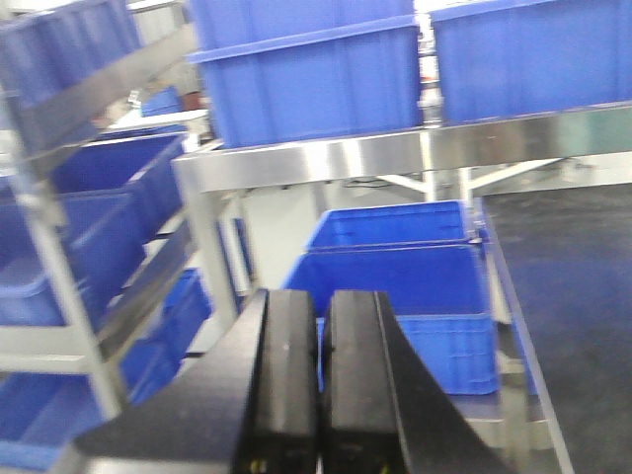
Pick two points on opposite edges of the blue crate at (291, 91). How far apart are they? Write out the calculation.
Physical size ≈ 32.2 cm
Opposite edges: (213, 105), (417, 69)
Size in the image = sqrt((417 - 213)^2 + (105 - 69)^2) = 207 px
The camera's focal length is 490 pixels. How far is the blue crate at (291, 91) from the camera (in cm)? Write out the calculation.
Distance from the camera = focal length * physical size / size in the image = 490 * 32.2 / 207 = 76.2 cm
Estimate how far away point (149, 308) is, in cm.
106.1
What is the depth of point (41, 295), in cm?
96.9
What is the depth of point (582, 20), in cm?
65.7
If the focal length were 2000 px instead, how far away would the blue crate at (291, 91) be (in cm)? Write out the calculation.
Distance from the camera = focal length * physical size / size in the image = 2000 * 32.2 / 207 = 311.1 cm
